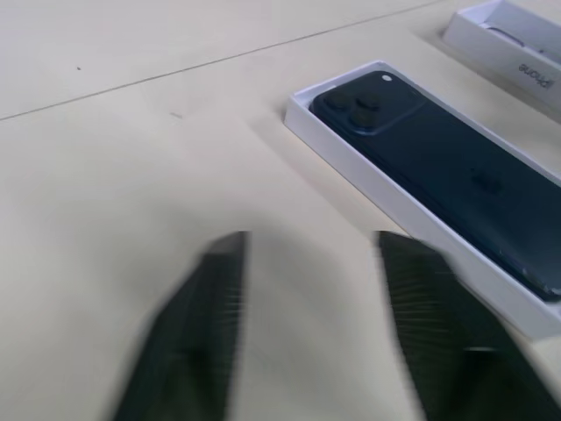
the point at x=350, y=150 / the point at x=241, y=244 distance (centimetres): 10.2
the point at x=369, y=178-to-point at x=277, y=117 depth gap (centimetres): 4.1
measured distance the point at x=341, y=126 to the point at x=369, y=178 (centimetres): 3.0
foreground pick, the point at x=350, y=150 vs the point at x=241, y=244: point at x=241, y=244
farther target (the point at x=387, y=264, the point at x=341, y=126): point at x=341, y=126
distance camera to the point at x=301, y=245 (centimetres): 15.7
